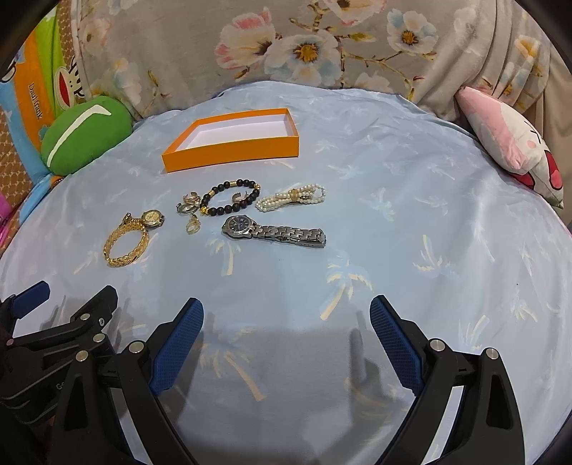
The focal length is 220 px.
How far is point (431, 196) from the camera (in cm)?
23.4
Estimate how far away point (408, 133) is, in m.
0.411
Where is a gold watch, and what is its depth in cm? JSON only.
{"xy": [152, 218], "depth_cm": 20.4}
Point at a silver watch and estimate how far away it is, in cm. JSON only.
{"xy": [239, 226], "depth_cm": 19.2}
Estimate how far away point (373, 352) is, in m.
0.116
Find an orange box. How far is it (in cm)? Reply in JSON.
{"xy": [277, 130], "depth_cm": 39.8}
